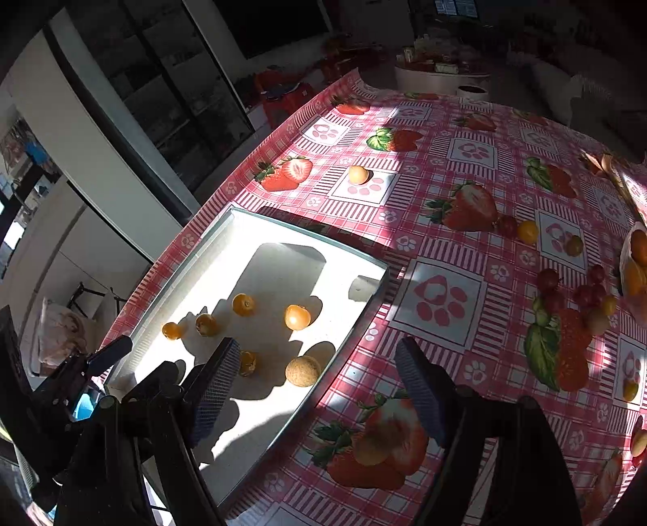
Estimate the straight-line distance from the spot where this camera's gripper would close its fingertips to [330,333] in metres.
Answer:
0.07

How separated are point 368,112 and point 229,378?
500 mm

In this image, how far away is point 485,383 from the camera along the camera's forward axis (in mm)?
140

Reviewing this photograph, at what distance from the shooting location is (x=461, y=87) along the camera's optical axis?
3.202 feet

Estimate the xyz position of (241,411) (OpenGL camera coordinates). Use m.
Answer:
(-0.064, -0.114, -0.181)

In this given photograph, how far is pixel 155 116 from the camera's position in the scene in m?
1.13

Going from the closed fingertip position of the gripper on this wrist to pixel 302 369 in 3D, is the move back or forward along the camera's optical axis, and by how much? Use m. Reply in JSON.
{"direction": "forward", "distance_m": 0.039}

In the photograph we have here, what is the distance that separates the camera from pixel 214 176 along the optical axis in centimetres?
164.0

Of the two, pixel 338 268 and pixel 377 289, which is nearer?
pixel 377 289

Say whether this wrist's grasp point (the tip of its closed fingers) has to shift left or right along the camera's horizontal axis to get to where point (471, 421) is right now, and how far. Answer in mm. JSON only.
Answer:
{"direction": "right", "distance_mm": 46}

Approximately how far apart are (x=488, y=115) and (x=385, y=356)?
46.9 centimetres

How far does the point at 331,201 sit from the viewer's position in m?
0.29

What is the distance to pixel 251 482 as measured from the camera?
0.14m

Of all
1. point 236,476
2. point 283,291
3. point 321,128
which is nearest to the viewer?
point 236,476

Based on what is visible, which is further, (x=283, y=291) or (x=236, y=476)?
(x=283, y=291)

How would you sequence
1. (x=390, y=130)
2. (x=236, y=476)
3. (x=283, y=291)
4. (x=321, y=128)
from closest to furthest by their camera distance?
(x=236, y=476) < (x=283, y=291) < (x=390, y=130) < (x=321, y=128)

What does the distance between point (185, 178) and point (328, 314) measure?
5.815 feet

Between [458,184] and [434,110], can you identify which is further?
[434,110]

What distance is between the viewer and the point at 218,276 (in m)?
0.27

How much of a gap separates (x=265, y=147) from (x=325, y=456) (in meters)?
0.38

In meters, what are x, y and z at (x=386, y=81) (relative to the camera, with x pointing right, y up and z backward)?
(0.737, 2.053, -1.959)

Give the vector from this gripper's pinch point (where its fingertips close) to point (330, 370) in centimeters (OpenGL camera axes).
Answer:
(0.8, -2.6, -2.9)

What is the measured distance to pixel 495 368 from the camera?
14.2 centimetres

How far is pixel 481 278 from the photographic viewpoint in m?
0.18

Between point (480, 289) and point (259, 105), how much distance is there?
2.29 metres

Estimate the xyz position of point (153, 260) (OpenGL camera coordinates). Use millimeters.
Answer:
(-937, 91, -1199)

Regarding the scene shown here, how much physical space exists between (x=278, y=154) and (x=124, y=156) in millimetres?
1095
